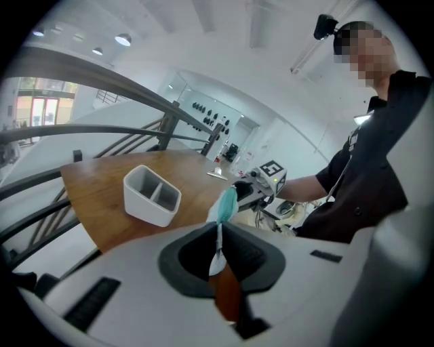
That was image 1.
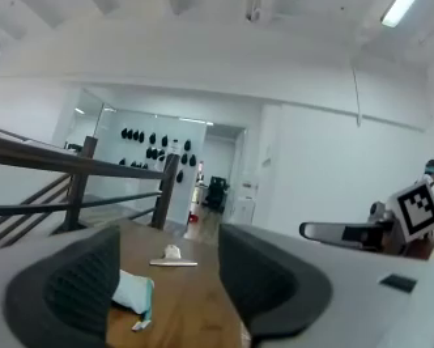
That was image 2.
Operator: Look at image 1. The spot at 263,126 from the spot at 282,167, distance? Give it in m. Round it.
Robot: about 4.0 m
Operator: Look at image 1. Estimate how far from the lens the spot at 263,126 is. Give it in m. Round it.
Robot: about 3.5 m
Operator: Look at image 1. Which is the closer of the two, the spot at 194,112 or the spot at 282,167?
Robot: the spot at 282,167
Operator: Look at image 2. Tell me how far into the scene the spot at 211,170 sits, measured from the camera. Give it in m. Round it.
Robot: about 6.6 m
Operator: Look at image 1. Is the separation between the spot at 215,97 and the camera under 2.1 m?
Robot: no
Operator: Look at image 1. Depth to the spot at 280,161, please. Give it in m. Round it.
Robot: about 2.1 m
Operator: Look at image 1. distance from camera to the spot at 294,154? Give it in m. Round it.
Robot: about 2.0 m
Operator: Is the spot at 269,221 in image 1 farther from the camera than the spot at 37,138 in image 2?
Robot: no
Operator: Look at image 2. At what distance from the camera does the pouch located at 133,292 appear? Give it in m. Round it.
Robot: about 0.4 m
